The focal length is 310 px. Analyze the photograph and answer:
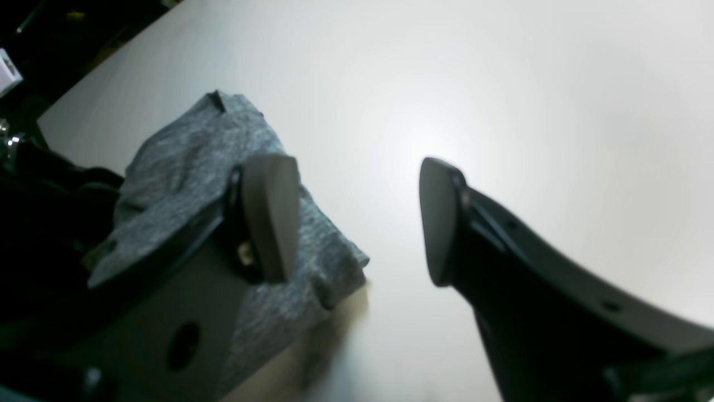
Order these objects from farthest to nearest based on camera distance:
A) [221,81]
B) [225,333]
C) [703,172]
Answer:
[221,81] → [703,172] → [225,333]

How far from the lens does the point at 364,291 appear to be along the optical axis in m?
0.186

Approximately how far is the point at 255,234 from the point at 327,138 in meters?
0.191

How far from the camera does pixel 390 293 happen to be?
0.182 meters

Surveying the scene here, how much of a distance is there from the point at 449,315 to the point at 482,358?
2.5 centimetres

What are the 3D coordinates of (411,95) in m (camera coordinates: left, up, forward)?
(-0.046, 0.090, 0.262)

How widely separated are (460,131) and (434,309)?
0.131m

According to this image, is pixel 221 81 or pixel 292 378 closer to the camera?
pixel 292 378

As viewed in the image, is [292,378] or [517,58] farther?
[517,58]

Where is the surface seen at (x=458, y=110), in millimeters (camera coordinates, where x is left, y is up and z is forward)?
(-79, 71, 240)

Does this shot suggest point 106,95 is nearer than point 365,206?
No

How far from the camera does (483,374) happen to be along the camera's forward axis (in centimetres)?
15.0

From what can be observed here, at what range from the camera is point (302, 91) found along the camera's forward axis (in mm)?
302

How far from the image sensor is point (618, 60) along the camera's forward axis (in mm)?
227

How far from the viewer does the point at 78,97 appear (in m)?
0.418

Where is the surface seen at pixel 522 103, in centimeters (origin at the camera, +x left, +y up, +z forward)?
(-12.3, 7.4, 22.8)

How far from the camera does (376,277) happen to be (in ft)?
0.617

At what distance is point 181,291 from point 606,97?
27.4cm

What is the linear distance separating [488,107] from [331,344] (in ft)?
0.661

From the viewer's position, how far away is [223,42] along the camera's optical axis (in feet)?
1.303

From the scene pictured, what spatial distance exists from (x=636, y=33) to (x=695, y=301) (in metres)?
0.210

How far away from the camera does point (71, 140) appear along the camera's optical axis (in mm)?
362

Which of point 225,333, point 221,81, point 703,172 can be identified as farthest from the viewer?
point 221,81
